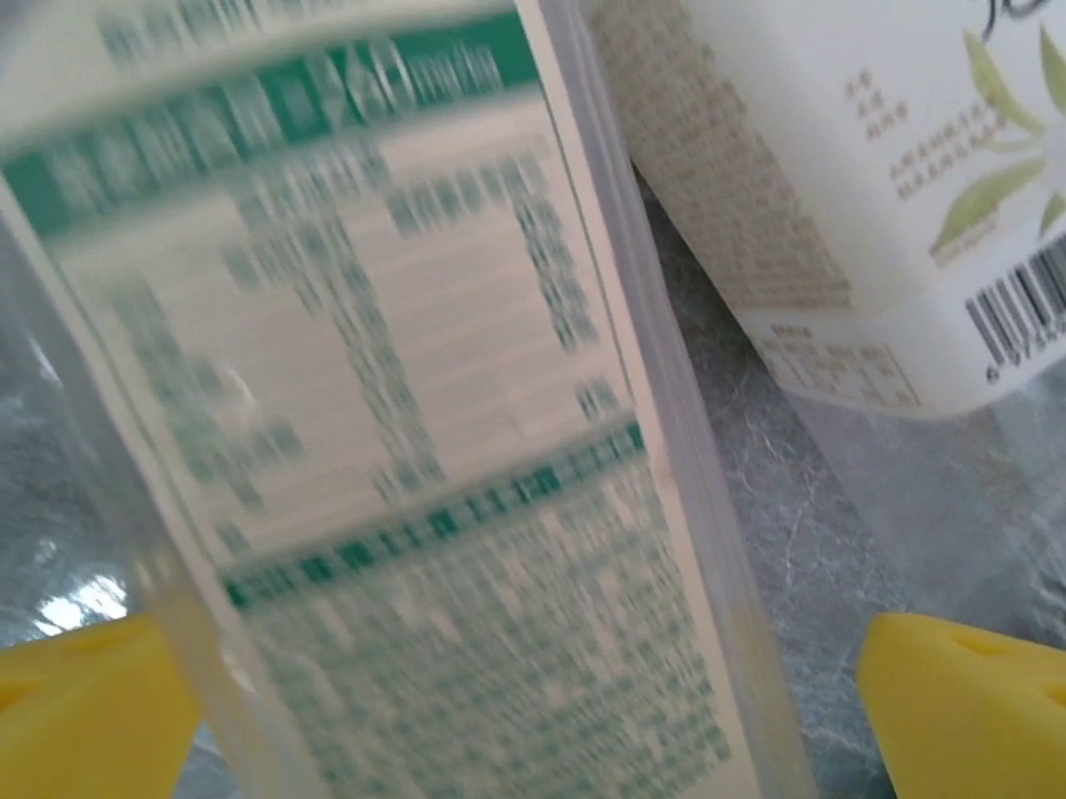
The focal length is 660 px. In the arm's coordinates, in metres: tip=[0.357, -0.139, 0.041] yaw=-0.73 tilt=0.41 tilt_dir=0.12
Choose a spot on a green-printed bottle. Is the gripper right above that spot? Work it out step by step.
Green-printed bottle: pixel (383, 466)
Going straight down, the gripper lands at: (533, 643)
Error right in the picture ≈ -0.021 m
Error up in the picture ≈ 0.035 m
Picture right, in the arm's axes = (cos(yaw), sin(yaw)) = (cos(-0.73), sin(-0.73)) = (0.745, -0.667)
Picture up, in the arm's axes = (-sin(yaw), cos(yaw)) = (0.667, 0.745)
Move = error right × picture right + error up × picture up = -0.021 × (0.745, -0.667) + 0.035 × (0.667, 0.745) = (0.008, 0.040) m
Goal = tip + move = (0.357, -0.139) + (0.008, 0.040) = (0.365, -0.099) m
Distance to move = √(0.008² + 0.040²) = 0.041 m
Lined up (within 0.02 m)? 0.041 ≥ 0.02, so no
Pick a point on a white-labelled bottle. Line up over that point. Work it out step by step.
White-labelled bottle: pixel (866, 217)
Going straight down, the gripper lands at: (533, 643)
Error right in the picture ≈ 0.037 m
Error up in the picture ≈ 0.058 m
Picture right, in the arm's axes = (cos(yaw), sin(yaw)) = (cos(-0.73), sin(-0.73)) = (0.745, -0.667)
Picture up, in the arm's axes = (-sin(yaw), cos(yaw)) = (0.667, 0.745)
Move = error right × picture right + error up × picture up = 0.037 × (0.745, -0.667) + 0.058 × (0.667, 0.745) = (0.066, 0.019) m
Goal = tip + move = (0.357, -0.139) + (0.066, 0.019) = (0.423, -0.120) m
Distance to move = √(0.066² + 0.019²) = 0.069 m
Lined up to begin with (within 0.02 m)? 0.069 ≥ 0.02, so no
